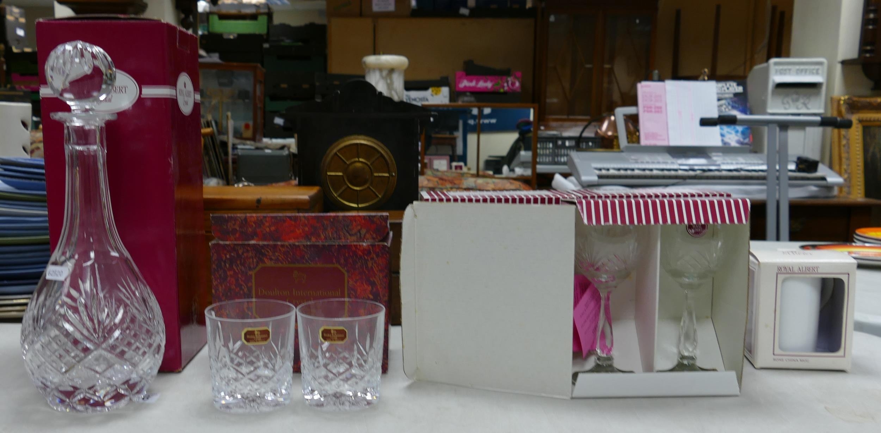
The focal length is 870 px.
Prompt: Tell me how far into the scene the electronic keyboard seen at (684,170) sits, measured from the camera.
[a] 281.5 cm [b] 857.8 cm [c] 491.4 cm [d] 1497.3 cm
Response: [a] 281.5 cm

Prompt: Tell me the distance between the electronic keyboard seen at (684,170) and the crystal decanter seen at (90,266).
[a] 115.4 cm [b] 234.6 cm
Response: [b] 234.6 cm

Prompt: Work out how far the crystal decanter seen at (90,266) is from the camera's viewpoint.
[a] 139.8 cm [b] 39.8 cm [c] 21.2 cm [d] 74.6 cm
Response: [d] 74.6 cm

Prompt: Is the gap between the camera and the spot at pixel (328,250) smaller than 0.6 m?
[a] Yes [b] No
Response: [b] No

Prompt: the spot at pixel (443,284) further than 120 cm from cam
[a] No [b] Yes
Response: [a] No

